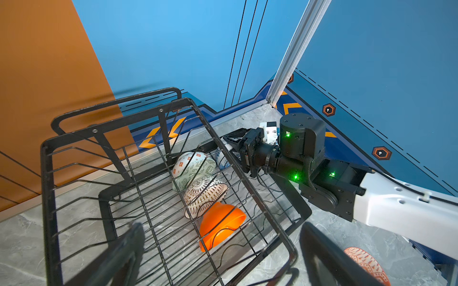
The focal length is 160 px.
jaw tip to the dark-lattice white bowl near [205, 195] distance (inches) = 10.4
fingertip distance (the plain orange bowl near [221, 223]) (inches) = 10.6
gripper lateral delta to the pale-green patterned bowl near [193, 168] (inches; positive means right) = -2.5
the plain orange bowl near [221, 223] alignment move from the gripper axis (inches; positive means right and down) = [-0.1, 8.3]
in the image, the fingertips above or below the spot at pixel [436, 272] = above
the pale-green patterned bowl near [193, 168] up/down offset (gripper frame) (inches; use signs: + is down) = 5.0
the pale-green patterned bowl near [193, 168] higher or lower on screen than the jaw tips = higher
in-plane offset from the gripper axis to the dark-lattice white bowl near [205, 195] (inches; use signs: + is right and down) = [-1.4, 6.7]
